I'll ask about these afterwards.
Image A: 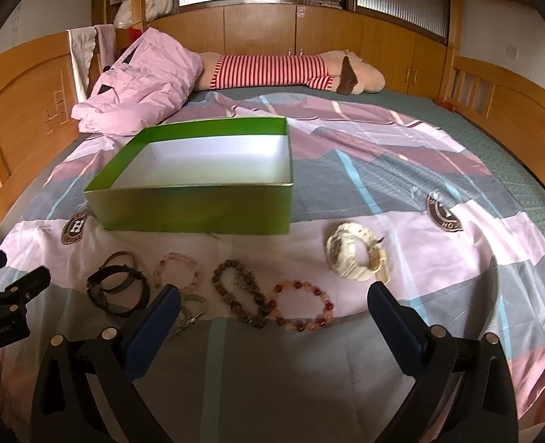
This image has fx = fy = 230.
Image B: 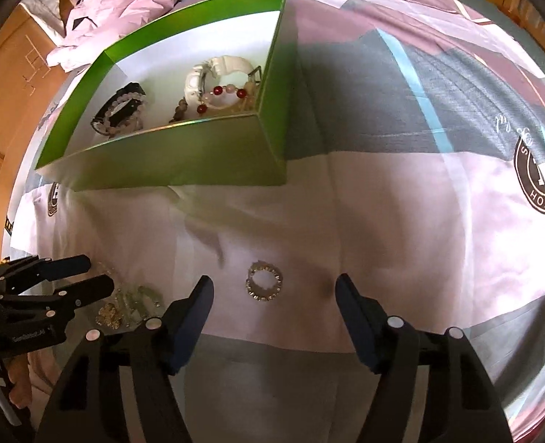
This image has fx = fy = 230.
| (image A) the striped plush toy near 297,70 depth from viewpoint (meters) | 0.847 |
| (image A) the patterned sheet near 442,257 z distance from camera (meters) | 0.232 |
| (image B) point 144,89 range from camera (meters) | 0.223 |
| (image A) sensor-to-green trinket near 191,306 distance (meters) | 0.199 |
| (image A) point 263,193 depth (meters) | 0.223 |
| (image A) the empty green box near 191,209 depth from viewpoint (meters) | 0.239 |
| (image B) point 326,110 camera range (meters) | 0.159 |
